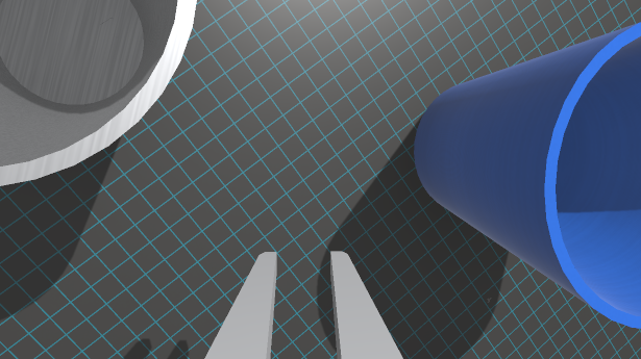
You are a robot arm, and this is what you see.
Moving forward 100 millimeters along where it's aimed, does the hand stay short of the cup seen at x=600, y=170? No
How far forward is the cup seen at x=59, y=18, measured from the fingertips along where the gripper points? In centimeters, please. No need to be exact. About 8 centimeters.
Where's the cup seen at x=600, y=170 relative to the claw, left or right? Right, judging by the image.
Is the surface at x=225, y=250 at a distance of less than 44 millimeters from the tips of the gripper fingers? No
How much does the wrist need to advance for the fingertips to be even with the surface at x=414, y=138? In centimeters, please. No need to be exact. 10 centimeters forward.
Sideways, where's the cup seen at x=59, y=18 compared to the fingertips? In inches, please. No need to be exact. Close to 3 inches left.
